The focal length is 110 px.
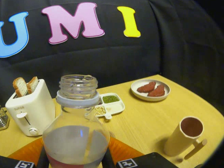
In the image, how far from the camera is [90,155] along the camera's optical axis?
0.248 ft

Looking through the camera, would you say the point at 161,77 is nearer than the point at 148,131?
No

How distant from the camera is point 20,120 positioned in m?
0.226

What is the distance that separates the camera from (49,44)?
1.668 ft

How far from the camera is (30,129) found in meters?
0.247

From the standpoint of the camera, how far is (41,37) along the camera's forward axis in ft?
1.552

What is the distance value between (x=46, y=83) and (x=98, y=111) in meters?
0.384

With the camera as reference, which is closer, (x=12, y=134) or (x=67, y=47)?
(x=12, y=134)

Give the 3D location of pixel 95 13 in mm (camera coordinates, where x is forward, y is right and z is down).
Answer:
(570, -57, -506)

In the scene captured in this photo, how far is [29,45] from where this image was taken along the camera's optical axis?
45.2cm

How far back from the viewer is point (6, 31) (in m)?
0.350

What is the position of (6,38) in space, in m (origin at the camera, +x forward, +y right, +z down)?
(0.363, -0.550, -0.324)

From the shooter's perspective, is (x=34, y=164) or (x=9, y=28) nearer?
(x=34, y=164)

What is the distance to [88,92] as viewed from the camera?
0.082 meters

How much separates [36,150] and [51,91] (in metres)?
0.587

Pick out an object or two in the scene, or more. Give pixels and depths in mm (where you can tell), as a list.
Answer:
- divided white tray (116, 108): 424 mm
- bottle (76, 140): 75 mm
- pale wooden table (148, 123): 341 mm
- cup (184, 138)
- white toaster (30, 109): 233 mm
- plate (151, 90): 527 mm

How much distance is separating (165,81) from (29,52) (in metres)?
0.832

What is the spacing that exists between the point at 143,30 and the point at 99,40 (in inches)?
16.17
